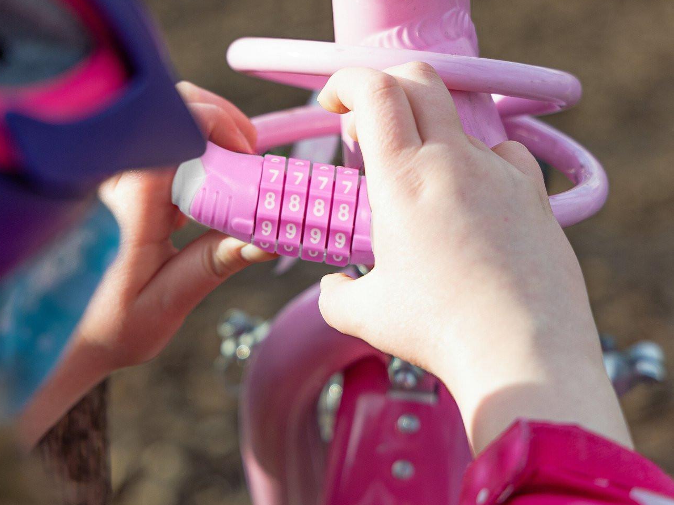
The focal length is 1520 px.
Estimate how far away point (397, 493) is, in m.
0.546
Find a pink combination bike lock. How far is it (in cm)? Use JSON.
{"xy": [279, 204], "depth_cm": 43.8}
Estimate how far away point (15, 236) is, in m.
0.354
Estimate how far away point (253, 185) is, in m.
0.442
